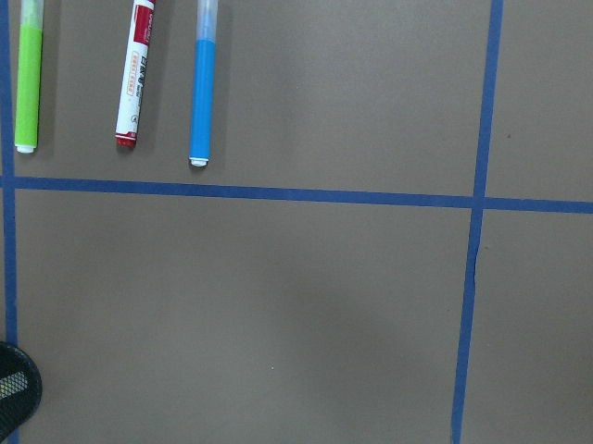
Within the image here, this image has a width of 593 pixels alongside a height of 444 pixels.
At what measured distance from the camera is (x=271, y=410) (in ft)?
1.243

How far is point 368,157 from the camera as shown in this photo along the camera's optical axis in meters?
0.358

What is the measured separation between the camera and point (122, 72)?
0.347 metres

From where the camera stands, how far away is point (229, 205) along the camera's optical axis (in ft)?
1.180

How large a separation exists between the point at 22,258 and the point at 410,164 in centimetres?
33.7

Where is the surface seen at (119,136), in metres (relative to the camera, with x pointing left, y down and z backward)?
(0.140, -0.067, -0.339)

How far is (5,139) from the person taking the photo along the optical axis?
350mm

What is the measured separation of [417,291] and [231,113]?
0.220 metres

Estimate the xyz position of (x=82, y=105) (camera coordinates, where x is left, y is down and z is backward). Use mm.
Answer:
(175, -94, -349)

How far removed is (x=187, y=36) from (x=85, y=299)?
9.30 inches

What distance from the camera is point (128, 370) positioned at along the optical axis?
1.221 ft

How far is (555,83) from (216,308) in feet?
1.126

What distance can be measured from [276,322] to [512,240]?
0.709 ft

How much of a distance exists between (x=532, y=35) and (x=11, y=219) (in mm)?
459

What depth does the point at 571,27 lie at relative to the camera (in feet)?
1.151

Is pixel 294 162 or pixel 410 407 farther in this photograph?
pixel 410 407

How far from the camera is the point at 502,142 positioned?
360 millimetres

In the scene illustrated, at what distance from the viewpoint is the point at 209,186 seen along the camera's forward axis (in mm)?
358

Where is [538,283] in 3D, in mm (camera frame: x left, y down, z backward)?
(-211, 55, -373)

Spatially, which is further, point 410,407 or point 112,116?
point 410,407

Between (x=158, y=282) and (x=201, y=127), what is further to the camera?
(x=158, y=282)
